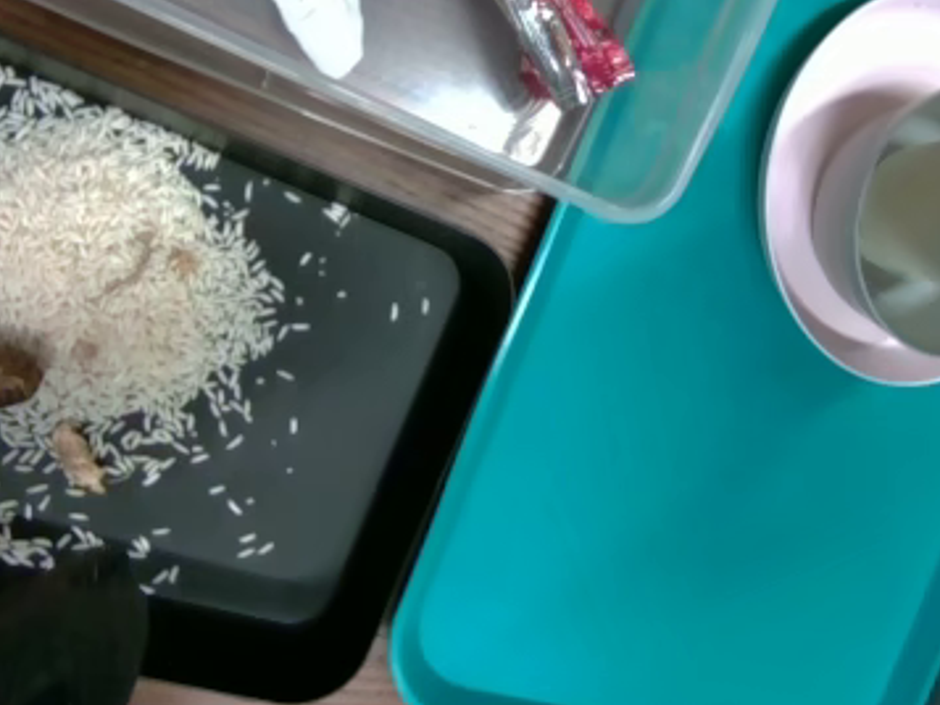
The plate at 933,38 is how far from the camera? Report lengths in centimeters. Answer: The plate at 933,38 has a depth from the camera of 39.8 cm.
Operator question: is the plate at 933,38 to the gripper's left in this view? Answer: No
